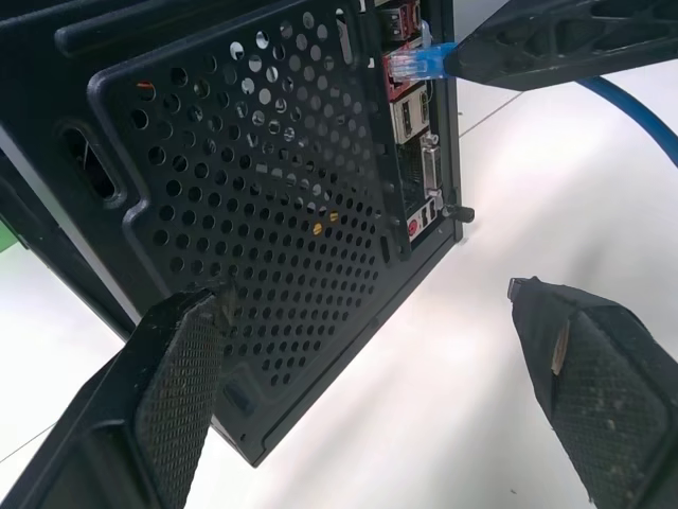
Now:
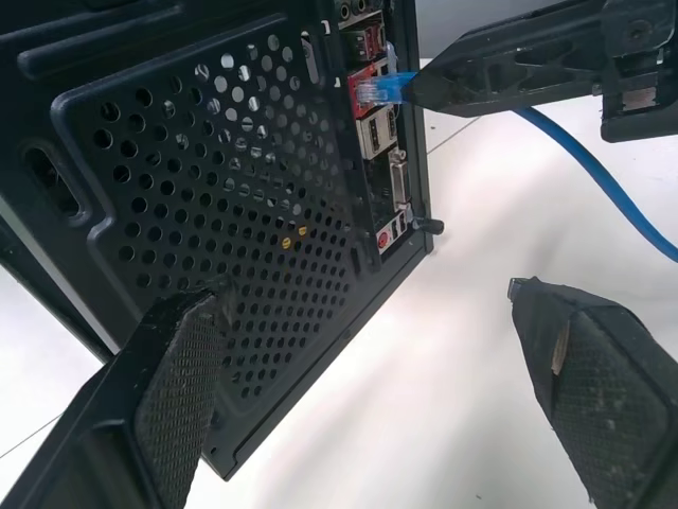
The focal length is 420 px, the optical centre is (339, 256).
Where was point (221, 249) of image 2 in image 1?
[253, 235]
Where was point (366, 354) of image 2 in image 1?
[393, 344]
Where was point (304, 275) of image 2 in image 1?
[334, 262]
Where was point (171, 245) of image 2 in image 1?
[204, 229]
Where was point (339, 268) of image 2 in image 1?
[369, 256]
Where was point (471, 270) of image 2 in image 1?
[502, 260]
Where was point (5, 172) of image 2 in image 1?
[43, 152]
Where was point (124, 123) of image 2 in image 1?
[159, 103]
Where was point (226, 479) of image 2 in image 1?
[254, 466]
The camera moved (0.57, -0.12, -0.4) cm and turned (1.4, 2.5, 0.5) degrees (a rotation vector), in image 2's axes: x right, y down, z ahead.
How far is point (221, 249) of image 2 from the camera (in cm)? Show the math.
In image 1: (253, 235)
Lens distortion: small
Corrected for the turn = (253, 235) rotated by (-1.4, -2.5, -0.5) degrees = (234, 246)
Parallax in x = 234 - 221 = 13 px
Pixels from centre = 234 - 339 = -105 px
Depth = (focal length * move right - pixels from centre * move ahead) / parallax = (420 * 0.57 - (-105) * (-0.4)) / 13 = (239.4 - 42) / 13 = 197.4 / 13 = 15.2 cm
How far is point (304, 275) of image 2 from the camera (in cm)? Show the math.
In image 1: (334, 262)
Lens distortion: small
Corrected for the turn = (334, 262) rotated by (-1.4, -2.5, -0.5) degrees = (316, 272)
Parallax in x = 316 - 304 = 12 px
Pixels from centre = 316 - 339 = -23 px
Depth = (focal length * move right - pixels from centre * move ahead) / parallax = (420 * 0.57 - (-23) * (-0.4)) / 12 = (239.4 - 9.2) / 12 = 230.2 / 12 = 19.2 cm
